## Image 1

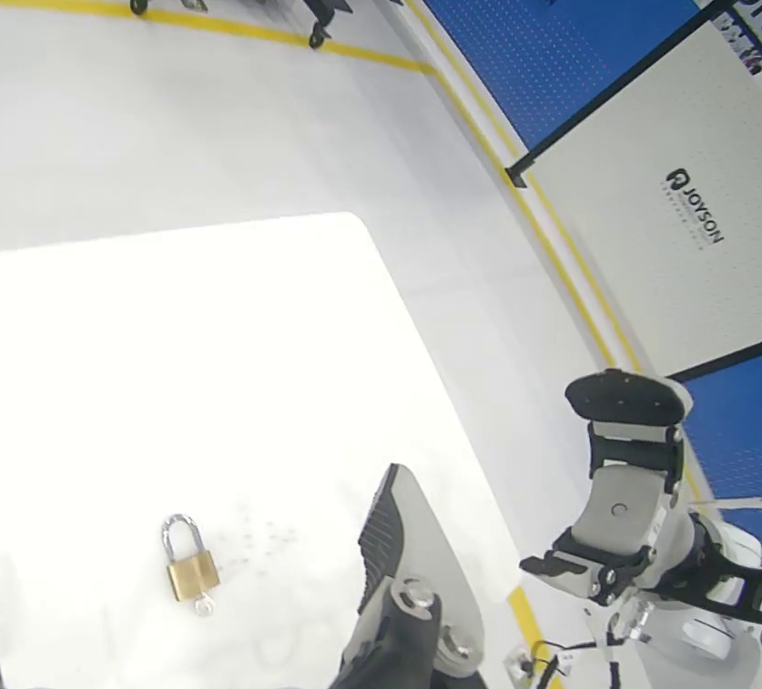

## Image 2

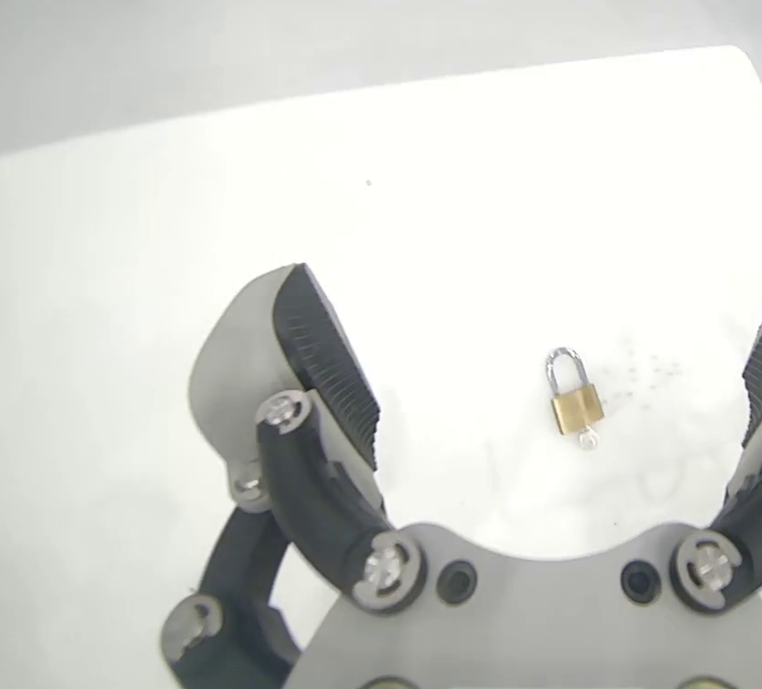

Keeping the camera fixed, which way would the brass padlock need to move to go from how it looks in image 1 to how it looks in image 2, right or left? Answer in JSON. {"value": "right"}
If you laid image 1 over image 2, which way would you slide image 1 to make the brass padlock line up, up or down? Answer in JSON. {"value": "up"}
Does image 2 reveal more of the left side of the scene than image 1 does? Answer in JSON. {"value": "yes"}
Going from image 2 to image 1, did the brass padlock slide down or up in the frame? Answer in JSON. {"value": "down"}
